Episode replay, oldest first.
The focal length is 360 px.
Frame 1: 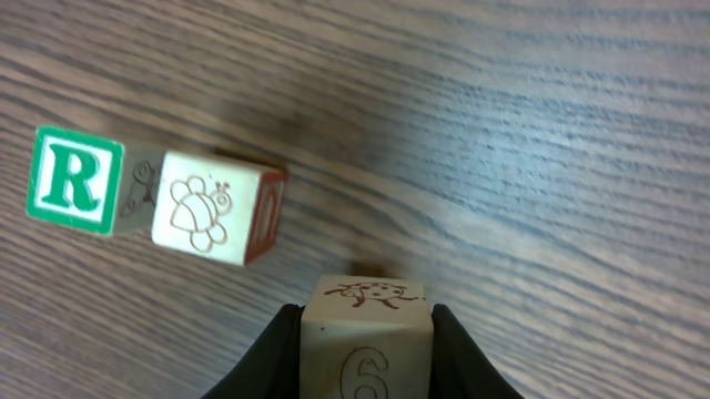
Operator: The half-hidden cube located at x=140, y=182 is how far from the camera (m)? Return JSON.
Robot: {"answer_m": 0.119}
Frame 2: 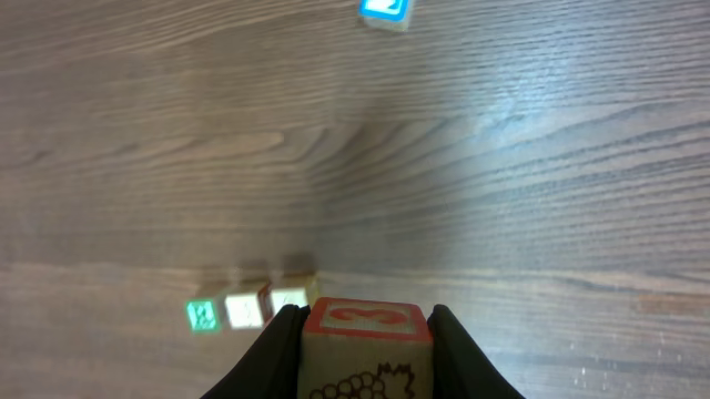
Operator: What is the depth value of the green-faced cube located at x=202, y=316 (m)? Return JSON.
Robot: {"answer_m": 0.316}
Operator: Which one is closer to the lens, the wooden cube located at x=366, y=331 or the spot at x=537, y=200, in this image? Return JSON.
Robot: {"answer": "wooden cube located at x=366, y=331"}
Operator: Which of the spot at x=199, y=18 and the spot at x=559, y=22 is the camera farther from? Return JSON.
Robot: {"answer": "spot at x=199, y=18"}
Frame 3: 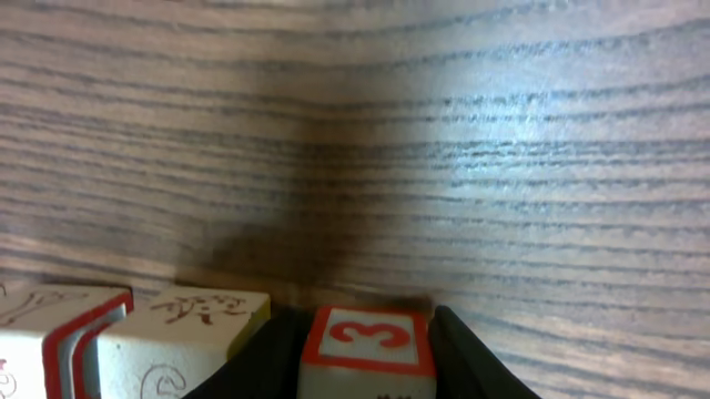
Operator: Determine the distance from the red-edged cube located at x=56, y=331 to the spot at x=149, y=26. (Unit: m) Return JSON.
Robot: {"answer_m": 0.082}
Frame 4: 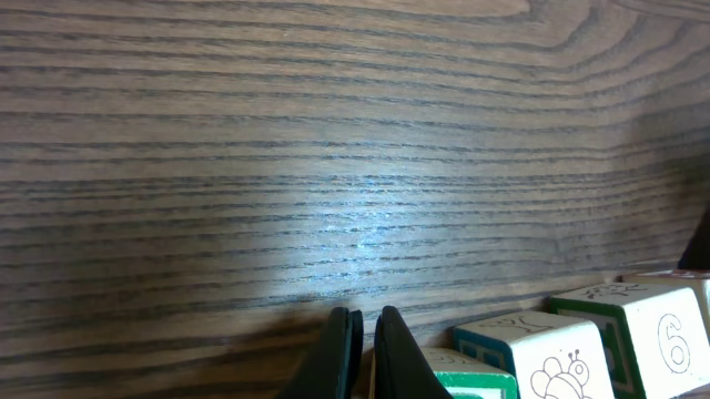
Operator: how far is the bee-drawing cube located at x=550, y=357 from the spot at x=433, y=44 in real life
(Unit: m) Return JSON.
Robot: {"answer_m": 0.115}
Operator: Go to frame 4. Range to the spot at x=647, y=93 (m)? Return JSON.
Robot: {"answer_m": 0.169}
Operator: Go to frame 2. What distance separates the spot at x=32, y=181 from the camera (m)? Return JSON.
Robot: {"answer_m": 0.368}
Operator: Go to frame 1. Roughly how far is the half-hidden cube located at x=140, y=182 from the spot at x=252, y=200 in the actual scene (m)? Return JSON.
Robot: {"answer_m": 0.044}
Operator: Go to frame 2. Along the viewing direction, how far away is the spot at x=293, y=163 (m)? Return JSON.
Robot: {"answer_m": 0.303}
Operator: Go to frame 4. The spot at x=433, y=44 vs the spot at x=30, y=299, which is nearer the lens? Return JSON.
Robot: {"answer": "spot at x=30, y=299"}
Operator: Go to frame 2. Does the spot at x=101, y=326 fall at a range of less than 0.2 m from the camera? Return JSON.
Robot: {"answer": false}
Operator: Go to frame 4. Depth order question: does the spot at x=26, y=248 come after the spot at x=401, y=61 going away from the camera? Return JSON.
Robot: {"answer": false}
